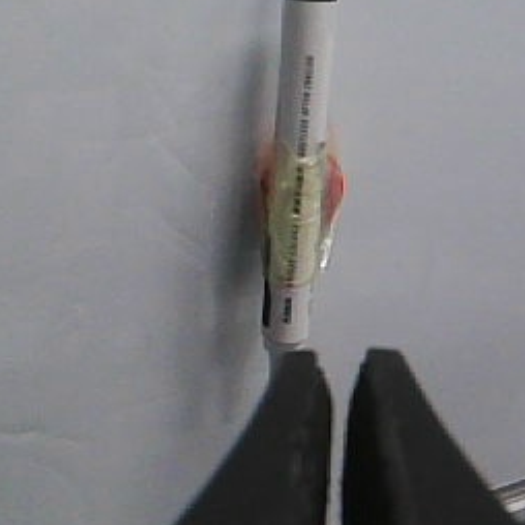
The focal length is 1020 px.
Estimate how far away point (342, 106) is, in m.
0.315
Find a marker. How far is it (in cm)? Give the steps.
Location: (298, 168)
Endpoints: (271, 159), (326, 161)
Size in the image = √((326 - 271)² + (161 - 159)²) = 55 px
Actual size ≈ 1.6 cm
Distance from the camera = focal length × actual size / size in the image = 1020 × 1.6 / 55 = 29.7 cm
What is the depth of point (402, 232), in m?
0.342
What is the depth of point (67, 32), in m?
0.265
